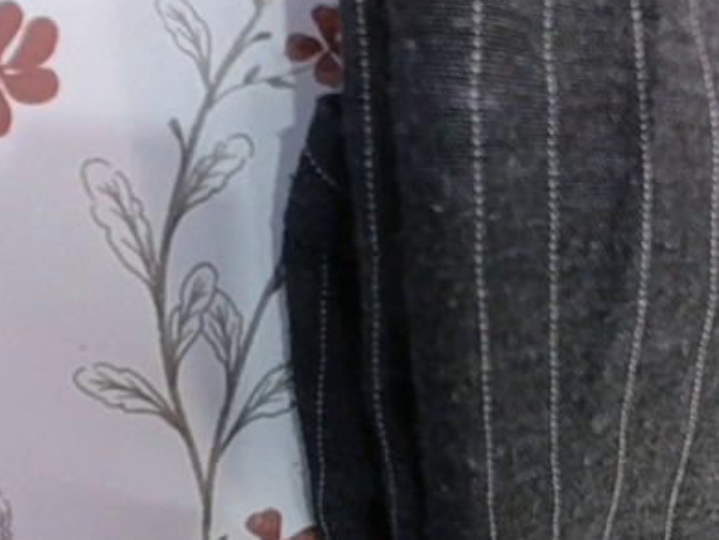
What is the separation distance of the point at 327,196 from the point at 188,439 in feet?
0.13

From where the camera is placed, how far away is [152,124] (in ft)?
0.26

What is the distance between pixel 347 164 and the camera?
3.44 inches

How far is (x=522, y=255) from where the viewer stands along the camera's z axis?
0.09 metres

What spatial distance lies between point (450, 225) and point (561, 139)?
2.2cm

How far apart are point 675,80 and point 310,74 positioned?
2.36 inches

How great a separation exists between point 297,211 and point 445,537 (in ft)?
0.17

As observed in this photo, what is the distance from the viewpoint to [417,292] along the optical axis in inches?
3.41

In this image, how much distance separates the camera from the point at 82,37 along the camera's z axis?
0.07 meters

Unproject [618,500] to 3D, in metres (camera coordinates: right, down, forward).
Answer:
(0.045, 0.041, 0.100)

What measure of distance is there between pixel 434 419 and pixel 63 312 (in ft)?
0.17

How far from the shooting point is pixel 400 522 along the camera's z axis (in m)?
0.09

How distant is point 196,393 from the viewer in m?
0.08

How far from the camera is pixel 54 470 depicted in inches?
3.04

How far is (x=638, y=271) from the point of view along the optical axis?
9.5 cm

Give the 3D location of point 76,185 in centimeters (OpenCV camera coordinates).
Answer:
(-3.7, -1.1, 7.6)

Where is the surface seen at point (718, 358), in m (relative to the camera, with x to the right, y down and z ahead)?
(0.067, 0.016, 0.104)
